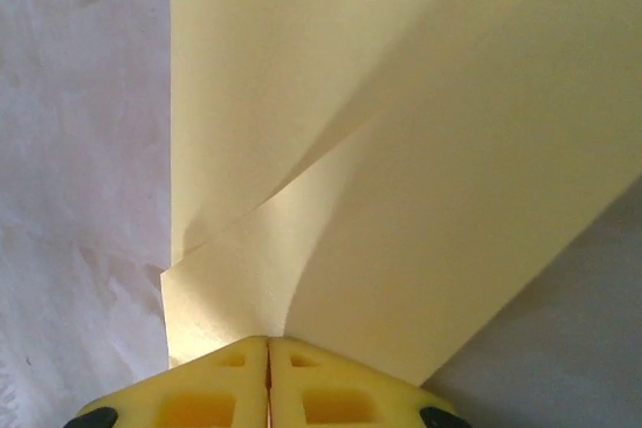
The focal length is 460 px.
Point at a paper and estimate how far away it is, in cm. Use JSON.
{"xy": [399, 240], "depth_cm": 6.9}
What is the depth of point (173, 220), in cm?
10.5
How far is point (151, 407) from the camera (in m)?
0.064
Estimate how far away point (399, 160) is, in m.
0.065
